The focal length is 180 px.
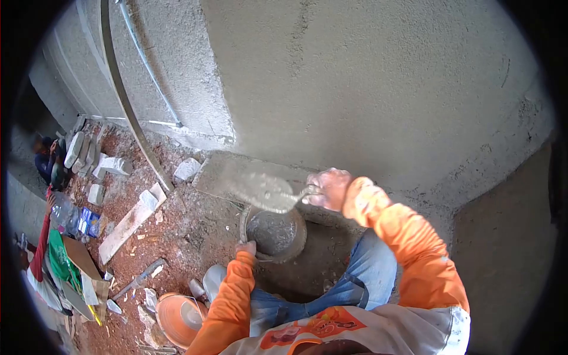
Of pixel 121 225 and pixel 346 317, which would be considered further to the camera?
pixel 121 225

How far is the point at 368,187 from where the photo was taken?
29.6 cm

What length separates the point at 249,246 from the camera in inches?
20.46

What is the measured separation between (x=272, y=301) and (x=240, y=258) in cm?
16.6

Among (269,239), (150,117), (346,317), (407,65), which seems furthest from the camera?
(150,117)

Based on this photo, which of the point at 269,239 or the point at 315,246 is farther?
the point at 315,246

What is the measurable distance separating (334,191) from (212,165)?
0.84 metres

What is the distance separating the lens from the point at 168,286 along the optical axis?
650 millimetres

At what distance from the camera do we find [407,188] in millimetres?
773

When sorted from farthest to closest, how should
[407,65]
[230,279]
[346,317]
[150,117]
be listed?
[150,117], [230,279], [407,65], [346,317]

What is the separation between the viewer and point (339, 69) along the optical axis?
39.5 cm

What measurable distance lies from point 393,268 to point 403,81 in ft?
1.65

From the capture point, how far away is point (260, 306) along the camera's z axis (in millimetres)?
427

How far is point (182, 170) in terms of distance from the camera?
1.00 meters

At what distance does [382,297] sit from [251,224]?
0.54 m

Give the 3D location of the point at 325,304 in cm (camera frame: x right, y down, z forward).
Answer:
(10.8, 33.8, 41.3)

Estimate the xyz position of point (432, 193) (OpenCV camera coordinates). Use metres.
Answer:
(0.750, 0.057, 0.713)

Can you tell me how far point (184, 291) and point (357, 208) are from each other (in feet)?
2.75

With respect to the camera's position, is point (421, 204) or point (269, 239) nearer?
point (269, 239)

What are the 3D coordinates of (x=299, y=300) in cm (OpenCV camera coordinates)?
(5.3, 50.3, 65.5)

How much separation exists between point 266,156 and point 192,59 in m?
0.59

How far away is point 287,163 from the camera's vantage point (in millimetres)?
929

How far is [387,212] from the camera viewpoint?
0.902 ft
